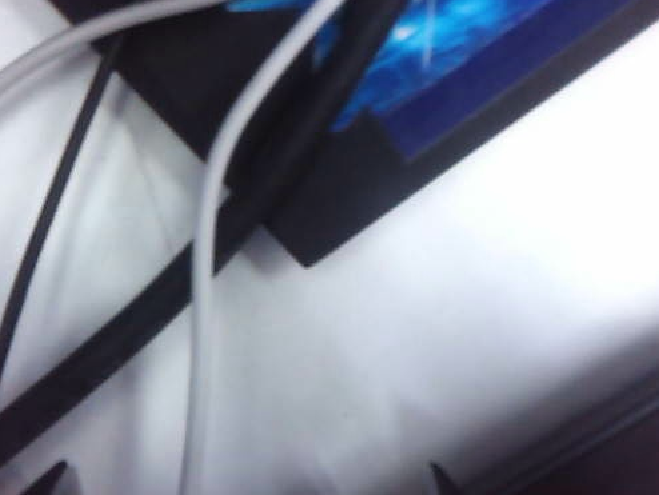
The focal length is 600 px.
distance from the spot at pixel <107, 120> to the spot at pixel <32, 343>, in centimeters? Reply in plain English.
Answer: The actual distance between the spot at pixel <107, 120> and the spot at pixel <32, 343> is close to 5 cm.
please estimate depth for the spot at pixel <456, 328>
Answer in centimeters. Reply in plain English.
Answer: The spot at pixel <456, 328> is at a depth of 12 cm.
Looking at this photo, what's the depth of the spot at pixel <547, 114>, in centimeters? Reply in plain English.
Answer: The spot at pixel <547, 114> is at a depth of 13 cm.
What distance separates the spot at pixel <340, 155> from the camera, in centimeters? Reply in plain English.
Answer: The range from the camera to the spot at pixel <340, 155> is 12 cm.
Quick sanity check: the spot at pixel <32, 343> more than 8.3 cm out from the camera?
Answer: yep
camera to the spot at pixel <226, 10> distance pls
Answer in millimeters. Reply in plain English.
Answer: Looking through the camera, the spot at pixel <226, 10> is about 120 mm away.
